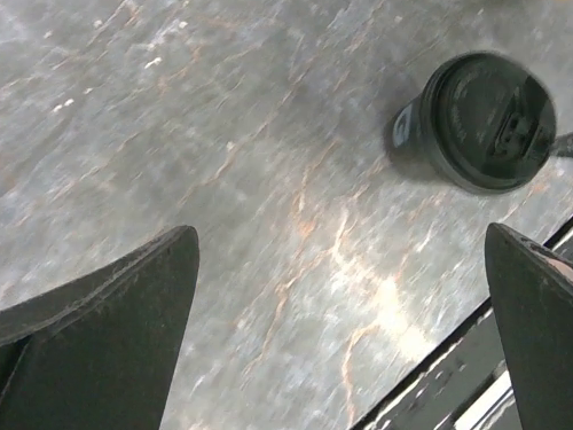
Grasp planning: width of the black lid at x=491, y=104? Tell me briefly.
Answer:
Measured across, the black lid at x=491, y=104 comes to 8 cm.
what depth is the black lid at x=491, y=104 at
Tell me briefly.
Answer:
The depth at the black lid at x=491, y=104 is 29 cm.
